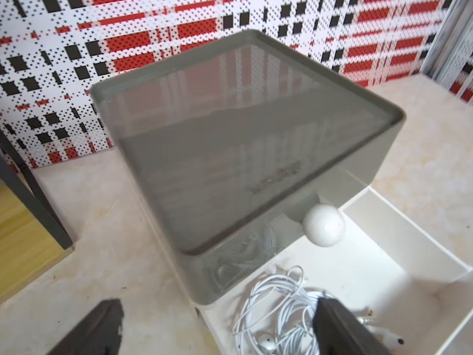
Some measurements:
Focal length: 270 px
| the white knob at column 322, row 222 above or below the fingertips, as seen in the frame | Above. |
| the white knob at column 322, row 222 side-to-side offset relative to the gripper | 2.8 inches right. |
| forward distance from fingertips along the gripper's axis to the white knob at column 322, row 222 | 3.2 inches. |
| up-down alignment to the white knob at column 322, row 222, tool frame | 1.1 inches down. |
